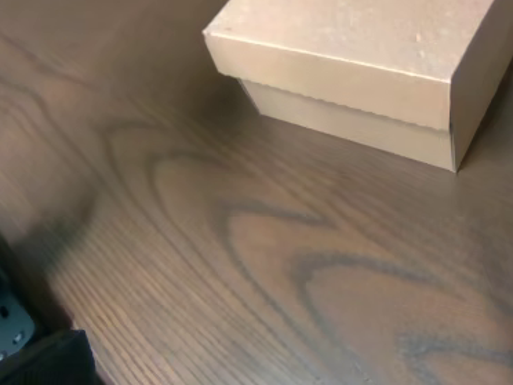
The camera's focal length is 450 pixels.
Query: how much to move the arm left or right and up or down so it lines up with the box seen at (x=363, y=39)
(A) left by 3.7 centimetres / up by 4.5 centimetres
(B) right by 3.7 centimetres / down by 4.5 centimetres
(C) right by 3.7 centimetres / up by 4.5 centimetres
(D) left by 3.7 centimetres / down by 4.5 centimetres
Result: C
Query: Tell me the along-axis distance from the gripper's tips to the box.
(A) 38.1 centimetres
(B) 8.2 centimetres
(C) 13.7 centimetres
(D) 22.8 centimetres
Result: D
